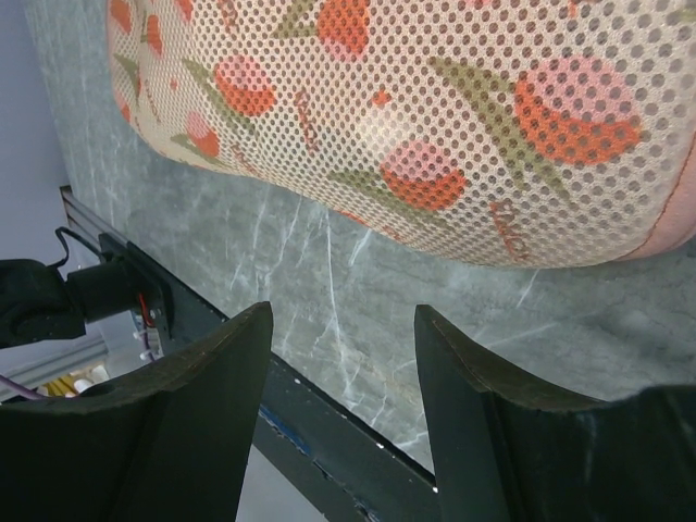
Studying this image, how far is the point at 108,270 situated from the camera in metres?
0.48

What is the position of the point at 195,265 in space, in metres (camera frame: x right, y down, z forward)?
(-0.146, 0.007, 0.387)

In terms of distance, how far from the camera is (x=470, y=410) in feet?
0.24

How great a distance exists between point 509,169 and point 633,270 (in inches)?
2.43

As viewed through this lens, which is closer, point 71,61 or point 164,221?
point 164,221

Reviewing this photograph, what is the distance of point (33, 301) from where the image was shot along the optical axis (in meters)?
0.41

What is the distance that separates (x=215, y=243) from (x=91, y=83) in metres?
0.26

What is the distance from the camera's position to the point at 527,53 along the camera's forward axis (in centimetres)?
9.7

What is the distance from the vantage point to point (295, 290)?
0.28 metres

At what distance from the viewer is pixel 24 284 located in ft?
1.36

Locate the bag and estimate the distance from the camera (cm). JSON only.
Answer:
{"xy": [435, 121], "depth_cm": 11.7}

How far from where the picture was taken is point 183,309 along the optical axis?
43.8 cm

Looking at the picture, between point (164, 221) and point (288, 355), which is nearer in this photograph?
point (288, 355)

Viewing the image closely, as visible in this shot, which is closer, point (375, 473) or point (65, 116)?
point (375, 473)

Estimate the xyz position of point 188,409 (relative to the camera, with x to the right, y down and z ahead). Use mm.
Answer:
(-31, 28, 77)

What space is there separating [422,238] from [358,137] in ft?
0.13

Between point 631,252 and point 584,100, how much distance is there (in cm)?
4.2

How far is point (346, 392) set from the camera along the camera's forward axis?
0.888 ft
